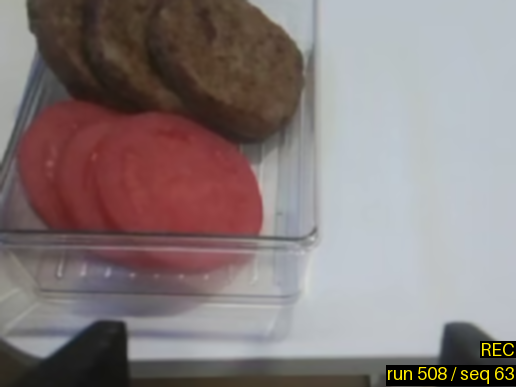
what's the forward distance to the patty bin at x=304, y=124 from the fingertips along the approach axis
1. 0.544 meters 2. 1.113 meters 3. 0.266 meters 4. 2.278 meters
3. 0.266 meters
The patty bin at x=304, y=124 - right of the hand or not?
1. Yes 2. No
1. Yes
